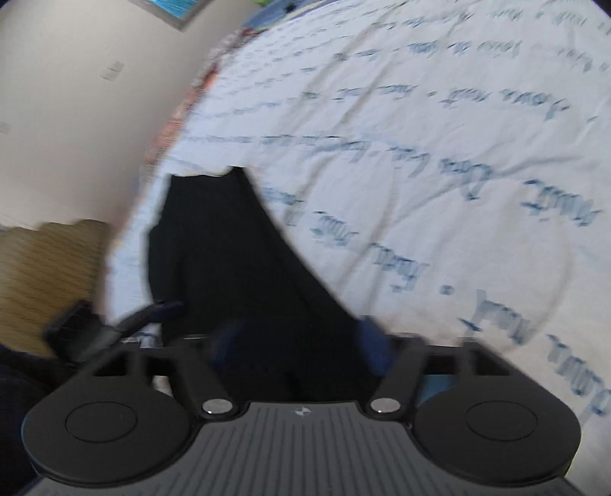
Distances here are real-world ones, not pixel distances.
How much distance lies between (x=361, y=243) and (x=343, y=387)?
0.261 ft

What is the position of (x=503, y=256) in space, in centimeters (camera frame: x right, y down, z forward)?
(8.4, 0.0, 10.0)

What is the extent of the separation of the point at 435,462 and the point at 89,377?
0.280 ft

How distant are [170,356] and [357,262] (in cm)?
11.2

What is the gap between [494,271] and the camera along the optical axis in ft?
0.334

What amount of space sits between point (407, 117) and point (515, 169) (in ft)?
0.288

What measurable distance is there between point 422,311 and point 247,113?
40.0 cm

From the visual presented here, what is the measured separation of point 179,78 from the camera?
5.852ft

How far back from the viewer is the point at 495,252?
10.4 cm

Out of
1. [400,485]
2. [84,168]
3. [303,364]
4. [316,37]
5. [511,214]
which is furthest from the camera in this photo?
[84,168]

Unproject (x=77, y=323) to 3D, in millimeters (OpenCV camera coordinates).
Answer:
(-291, 85, 275)

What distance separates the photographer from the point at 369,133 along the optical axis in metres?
0.190

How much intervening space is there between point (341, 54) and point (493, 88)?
21.1 cm

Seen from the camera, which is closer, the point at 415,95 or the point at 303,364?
the point at 303,364

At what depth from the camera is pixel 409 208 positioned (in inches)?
5.71

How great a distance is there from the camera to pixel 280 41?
1.630 feet

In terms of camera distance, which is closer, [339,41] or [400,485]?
[400,485]

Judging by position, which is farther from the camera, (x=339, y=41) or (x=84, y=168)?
(x=84, y=168)

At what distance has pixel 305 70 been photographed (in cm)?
31.9

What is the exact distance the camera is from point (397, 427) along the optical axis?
0.164ft

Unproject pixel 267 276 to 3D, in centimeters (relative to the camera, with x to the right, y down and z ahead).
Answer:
(-2.7, 1.4, 20.9)

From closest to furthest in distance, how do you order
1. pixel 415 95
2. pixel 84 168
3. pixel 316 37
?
pixel 415 95
pixel 316 37
pixel 84 168

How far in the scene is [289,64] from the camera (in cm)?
37.5
